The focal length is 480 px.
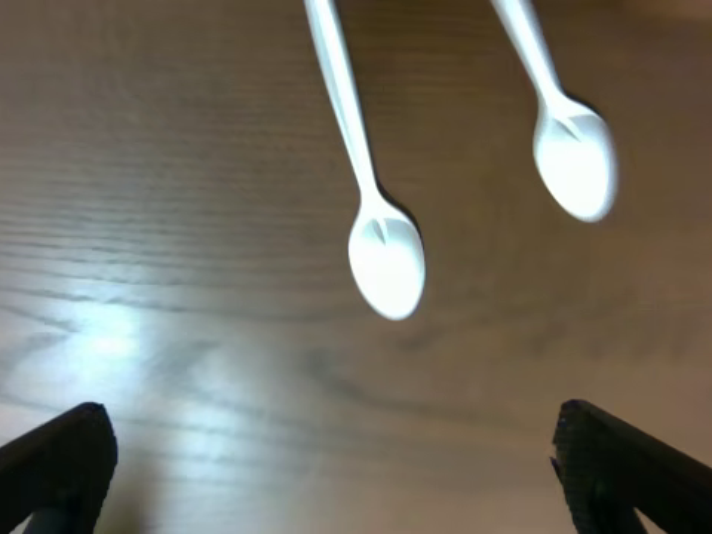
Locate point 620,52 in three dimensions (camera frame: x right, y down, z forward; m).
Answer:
(0.125, -0.101, 0.234)

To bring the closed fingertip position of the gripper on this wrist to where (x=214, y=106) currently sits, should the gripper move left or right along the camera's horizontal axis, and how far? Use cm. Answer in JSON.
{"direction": "left", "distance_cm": 5.7}

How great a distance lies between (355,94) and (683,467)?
19.1cm

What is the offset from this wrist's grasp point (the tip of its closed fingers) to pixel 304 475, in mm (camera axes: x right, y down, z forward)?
(-24, 90, 191)

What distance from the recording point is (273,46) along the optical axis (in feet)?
0.683

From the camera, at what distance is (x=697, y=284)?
0.283 metres

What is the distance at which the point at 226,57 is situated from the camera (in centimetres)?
20.7

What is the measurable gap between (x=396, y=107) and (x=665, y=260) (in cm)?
17.4

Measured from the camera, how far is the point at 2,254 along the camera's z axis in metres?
0.218

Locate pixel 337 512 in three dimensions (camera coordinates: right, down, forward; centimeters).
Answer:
(-1.2, 15.2, 29.8)

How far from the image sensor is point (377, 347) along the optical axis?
26.5 centimetres

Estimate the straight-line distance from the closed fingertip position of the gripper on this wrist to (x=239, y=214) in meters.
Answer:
0.156

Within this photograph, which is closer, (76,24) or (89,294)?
(76,24)

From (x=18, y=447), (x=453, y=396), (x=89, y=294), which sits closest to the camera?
(x=18, y=447)

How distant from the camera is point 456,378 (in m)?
0.279

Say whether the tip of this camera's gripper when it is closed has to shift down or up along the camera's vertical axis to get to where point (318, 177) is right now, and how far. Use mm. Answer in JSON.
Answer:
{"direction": "up", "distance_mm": 77}

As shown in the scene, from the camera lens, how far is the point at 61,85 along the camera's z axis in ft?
0.653

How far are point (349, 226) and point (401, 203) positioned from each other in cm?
2.8

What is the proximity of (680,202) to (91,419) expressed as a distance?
0.291 m

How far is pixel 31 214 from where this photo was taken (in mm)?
214

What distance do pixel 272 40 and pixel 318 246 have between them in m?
0.097

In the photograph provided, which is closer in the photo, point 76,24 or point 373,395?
point 76,24

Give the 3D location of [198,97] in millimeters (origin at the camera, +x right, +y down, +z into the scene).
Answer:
(-71, -76, 210)

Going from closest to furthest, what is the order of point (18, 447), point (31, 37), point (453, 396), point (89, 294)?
point (18, 447)
point (31, 37)
point (89, 294)
point (453, 396)

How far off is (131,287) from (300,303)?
0.085m

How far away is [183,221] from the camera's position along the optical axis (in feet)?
0.743

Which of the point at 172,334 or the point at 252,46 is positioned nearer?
the point at 252,46
